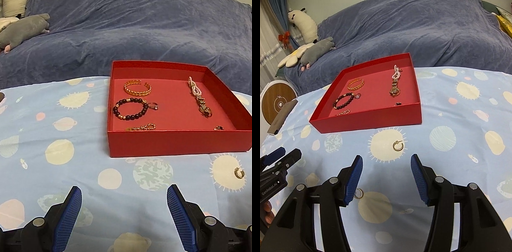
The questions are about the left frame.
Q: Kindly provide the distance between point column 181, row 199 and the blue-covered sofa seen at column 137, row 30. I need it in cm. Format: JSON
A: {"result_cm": 99.1}
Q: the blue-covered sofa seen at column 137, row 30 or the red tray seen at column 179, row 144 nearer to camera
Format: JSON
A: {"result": "red tray"}
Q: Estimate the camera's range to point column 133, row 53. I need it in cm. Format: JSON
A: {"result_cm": 73.8}
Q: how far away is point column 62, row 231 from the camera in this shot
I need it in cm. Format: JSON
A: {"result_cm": 6.8}
